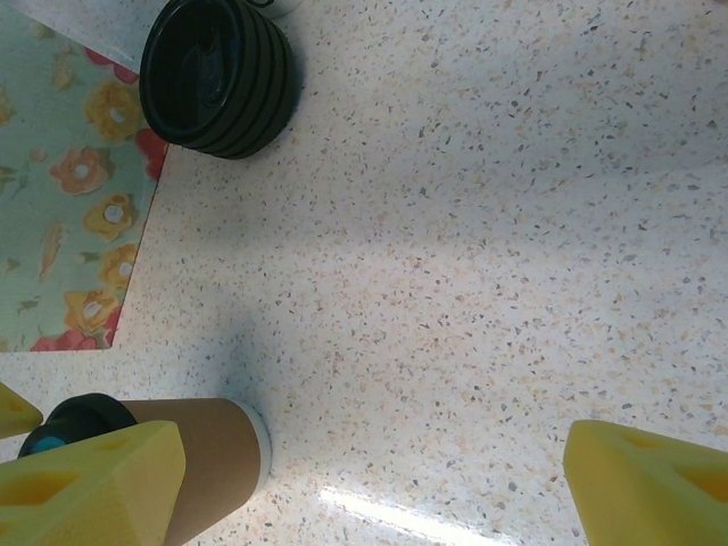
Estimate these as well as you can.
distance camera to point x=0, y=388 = 20 cm
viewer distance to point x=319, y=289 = 26 cm
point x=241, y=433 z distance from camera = 25 cm
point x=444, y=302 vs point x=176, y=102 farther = point x=176, y=102
